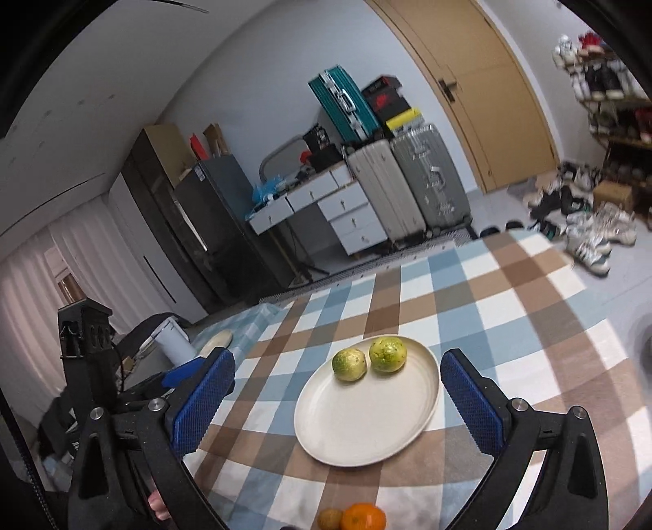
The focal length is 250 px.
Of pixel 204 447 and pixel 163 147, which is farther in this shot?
pixel 163 147

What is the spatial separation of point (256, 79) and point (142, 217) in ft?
6.865

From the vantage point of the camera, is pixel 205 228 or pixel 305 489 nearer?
pixel 305 489

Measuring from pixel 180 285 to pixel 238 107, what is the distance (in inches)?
87.70

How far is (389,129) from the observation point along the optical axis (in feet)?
4.862

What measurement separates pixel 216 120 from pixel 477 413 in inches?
114.72

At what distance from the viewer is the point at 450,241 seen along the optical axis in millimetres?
1505

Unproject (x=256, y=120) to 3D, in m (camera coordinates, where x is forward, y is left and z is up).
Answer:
(1.945, 0.780, 1.549)

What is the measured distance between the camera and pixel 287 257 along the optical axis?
2321 mm

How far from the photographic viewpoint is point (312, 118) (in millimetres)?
1855

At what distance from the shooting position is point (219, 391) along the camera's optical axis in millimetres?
90

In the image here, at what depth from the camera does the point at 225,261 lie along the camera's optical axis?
7.527 ft

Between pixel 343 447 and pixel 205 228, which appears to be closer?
pixel 343 447

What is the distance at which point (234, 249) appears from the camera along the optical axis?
2.167m

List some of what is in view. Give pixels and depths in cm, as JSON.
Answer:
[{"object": "dark box", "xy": [381, 98], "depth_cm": 140.3}]

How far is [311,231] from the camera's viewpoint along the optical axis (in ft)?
7.924

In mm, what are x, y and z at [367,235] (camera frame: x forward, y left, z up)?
(1847, -225, 351)

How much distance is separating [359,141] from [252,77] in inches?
55.15
